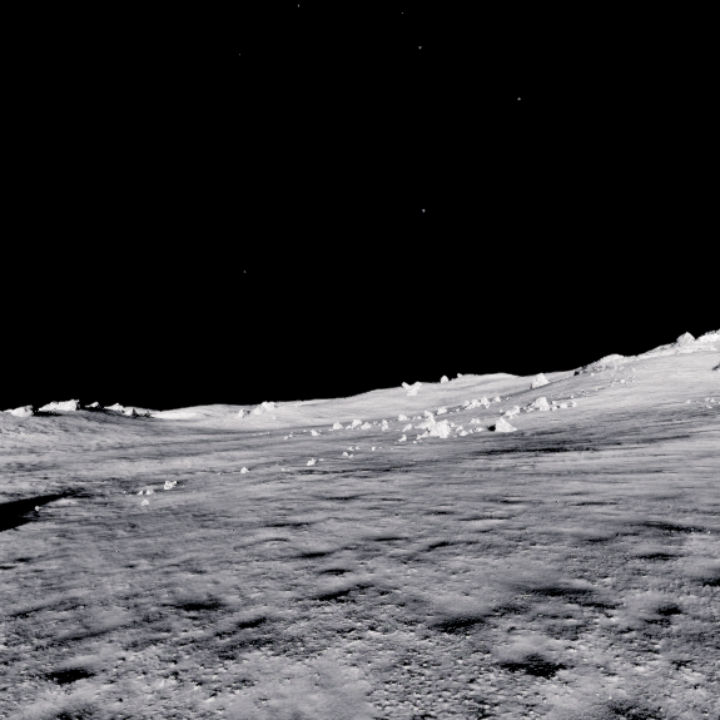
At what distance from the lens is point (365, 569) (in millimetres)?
7564

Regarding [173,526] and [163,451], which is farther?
[163,451]

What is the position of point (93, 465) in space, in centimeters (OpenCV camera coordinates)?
(-2262, 912, 3391)

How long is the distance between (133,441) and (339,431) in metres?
31.1

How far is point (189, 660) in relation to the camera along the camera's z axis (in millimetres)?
5163

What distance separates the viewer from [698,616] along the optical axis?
496cm

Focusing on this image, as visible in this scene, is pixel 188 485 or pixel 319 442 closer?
pixel 188 485

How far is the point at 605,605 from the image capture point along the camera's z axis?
5.43m

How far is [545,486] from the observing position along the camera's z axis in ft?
42.3

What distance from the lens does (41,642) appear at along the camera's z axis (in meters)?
6.08

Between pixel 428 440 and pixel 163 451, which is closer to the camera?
pixel 428 440

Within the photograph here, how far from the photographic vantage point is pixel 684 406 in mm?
35918

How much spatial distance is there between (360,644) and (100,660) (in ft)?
11.8

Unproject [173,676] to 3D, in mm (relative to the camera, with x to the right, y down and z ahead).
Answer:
(-2308, 3949, 4855)

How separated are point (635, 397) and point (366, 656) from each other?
51470 mm

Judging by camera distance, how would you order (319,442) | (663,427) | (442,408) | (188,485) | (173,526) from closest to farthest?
1. (173,526)
2. (188,485)
3. (663,427)
4. (319,442)
5. (442,408)

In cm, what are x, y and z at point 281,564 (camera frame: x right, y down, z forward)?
(-166, 434, 831)

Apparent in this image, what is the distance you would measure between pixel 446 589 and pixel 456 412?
2286 inches

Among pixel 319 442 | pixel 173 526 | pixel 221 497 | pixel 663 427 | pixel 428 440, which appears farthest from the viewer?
pixel 319 442

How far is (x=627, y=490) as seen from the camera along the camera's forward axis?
11444 mm

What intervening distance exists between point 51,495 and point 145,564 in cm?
1724

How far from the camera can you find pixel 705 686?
3.81 meters

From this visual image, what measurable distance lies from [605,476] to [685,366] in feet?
207
